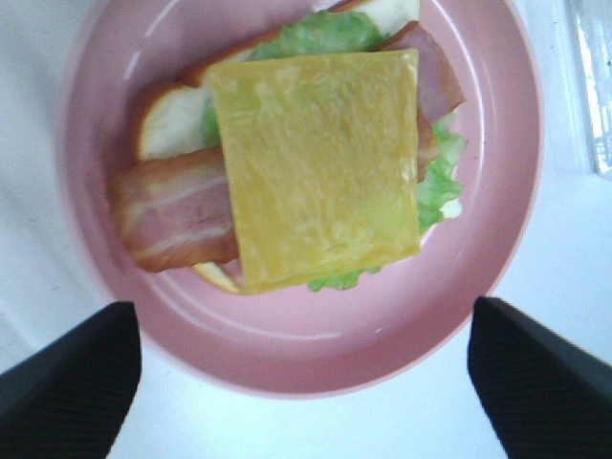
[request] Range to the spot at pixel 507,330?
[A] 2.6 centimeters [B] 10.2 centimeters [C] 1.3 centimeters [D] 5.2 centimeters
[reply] B
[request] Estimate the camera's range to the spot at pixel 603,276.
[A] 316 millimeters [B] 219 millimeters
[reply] A
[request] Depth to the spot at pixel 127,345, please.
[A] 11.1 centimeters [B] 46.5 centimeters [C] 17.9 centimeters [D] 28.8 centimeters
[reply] A
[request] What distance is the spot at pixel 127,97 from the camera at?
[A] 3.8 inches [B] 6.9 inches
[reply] B
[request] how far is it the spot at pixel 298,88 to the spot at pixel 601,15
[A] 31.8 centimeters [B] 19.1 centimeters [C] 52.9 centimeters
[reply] B
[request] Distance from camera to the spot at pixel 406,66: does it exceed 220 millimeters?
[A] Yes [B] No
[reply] B
